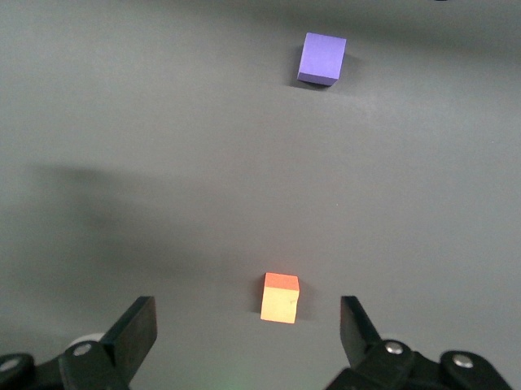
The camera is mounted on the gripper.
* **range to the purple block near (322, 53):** 47.4 centimetres
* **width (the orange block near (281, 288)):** 5.8 centimetres
